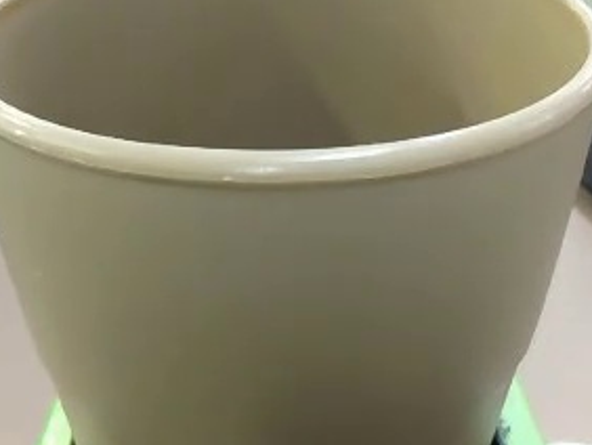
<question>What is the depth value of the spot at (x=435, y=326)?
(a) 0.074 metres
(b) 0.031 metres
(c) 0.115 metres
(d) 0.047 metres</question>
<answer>a</answer>
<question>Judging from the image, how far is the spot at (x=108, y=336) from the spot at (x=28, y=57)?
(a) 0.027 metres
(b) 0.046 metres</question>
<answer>b</answer>
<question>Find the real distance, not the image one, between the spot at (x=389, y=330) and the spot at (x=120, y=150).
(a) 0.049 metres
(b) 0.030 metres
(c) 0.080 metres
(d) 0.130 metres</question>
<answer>b</answer>
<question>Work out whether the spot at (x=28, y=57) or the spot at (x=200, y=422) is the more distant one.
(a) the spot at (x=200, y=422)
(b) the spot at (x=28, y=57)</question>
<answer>b</answer>
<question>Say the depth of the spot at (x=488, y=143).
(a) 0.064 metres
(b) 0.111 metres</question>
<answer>a</answer>
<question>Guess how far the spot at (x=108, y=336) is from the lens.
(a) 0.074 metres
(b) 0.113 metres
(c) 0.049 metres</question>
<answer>a</answer>
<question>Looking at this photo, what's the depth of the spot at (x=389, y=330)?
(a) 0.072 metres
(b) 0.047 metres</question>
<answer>a</answer>
